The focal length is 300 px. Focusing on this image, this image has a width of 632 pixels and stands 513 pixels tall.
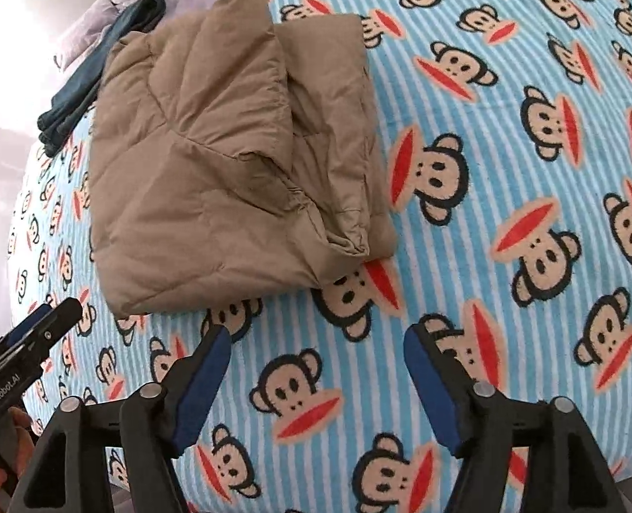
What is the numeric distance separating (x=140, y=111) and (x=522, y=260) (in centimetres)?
32.9

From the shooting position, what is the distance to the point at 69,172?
425 millimetres

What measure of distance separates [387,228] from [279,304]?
114 millimetres

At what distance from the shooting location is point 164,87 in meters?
0.19

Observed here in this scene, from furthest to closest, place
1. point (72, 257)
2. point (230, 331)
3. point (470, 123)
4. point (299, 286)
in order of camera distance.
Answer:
1. point (72, 257)
2. point (230, 331)
3. point (470, 123)
4. point (299, 286)

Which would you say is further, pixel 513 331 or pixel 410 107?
pixel 410 107

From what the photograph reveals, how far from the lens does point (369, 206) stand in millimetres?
191

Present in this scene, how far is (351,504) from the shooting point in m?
0.19

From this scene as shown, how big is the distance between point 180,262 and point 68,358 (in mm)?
409

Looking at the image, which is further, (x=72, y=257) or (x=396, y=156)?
(x=72, y=257)

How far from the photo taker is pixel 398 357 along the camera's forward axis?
21.5 centimetres

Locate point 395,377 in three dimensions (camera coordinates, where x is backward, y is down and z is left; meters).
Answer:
(-0.213, 0.093, -0.061)

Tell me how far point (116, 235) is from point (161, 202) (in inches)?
2.26

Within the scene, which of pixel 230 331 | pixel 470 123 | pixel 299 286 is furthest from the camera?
pixel 230 331

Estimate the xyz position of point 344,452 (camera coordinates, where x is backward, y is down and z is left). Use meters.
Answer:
(-0.207, 0.159, -0.023)

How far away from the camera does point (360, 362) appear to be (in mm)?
225

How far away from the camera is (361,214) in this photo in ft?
0.59

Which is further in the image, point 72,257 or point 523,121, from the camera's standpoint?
point 72,257

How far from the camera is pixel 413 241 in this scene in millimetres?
225

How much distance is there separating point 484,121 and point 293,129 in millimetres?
168

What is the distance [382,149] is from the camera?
0.24 meters

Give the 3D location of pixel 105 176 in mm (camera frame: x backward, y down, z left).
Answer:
(-213, -70, 187)

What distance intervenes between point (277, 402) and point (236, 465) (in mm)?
84
